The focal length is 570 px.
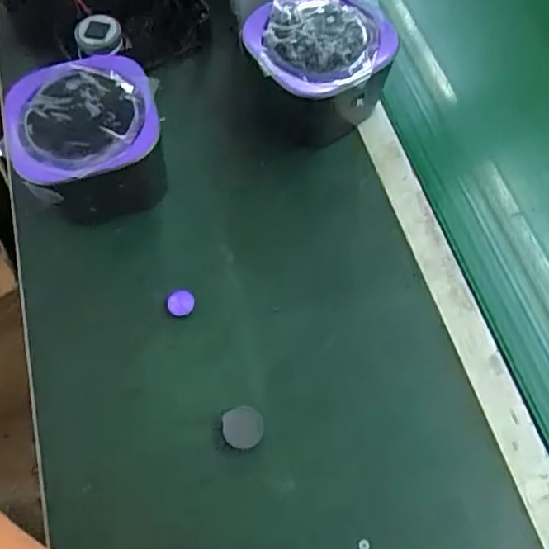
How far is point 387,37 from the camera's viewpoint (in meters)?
0.563

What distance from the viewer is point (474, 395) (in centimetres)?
54.0

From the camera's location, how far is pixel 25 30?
72.7 centimetres

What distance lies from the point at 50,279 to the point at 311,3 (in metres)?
0.399

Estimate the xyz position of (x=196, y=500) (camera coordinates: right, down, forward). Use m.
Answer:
(-0.070, 0.202, 0.524)

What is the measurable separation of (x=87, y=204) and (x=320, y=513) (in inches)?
14.14

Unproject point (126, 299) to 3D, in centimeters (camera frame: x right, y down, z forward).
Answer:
(-15.0, 2.5, 58.4)

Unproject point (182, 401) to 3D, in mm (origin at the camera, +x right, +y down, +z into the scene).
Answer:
(-87, 121, 553)

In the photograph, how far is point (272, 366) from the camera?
55.7 cm

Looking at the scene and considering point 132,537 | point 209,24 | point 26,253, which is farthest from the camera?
point 209,24

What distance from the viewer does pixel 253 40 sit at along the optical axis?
1.889 feet

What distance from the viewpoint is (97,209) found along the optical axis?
0.560 metres

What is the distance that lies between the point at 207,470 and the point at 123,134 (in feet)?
1.047

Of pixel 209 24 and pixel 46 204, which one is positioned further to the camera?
pixel 209 24

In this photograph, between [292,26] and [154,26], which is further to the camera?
[154,26]

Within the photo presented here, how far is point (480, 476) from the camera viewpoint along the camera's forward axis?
0.516 meters

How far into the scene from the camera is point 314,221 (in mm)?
615

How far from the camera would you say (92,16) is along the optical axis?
0.646 metres

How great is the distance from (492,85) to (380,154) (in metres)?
0.486

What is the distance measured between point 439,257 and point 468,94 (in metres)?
0.545

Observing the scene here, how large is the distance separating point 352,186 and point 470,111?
0.492 meters

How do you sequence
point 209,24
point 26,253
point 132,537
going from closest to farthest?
1. point 132,537
2. point 26,253
3. point 209,24

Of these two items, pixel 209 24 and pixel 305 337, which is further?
pixel 209 24
